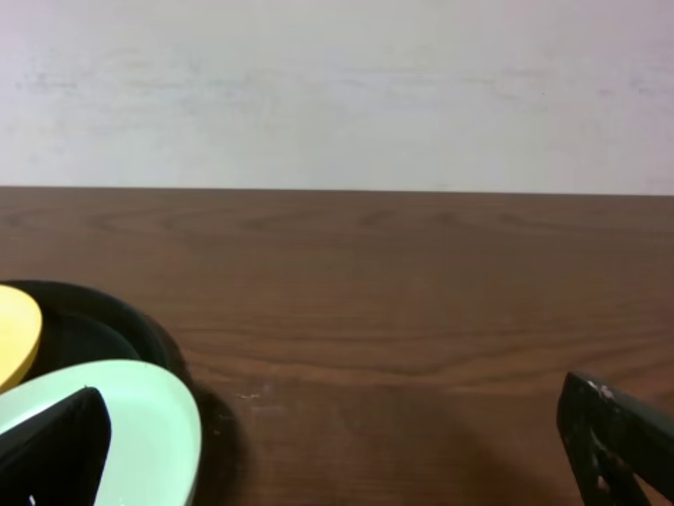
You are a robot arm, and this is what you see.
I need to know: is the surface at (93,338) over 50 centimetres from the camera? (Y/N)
N.
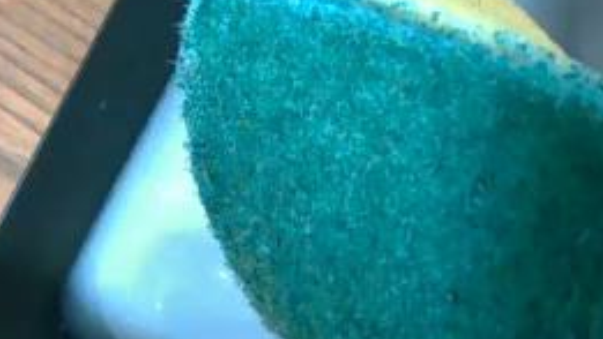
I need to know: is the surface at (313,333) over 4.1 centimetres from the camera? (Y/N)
Y.
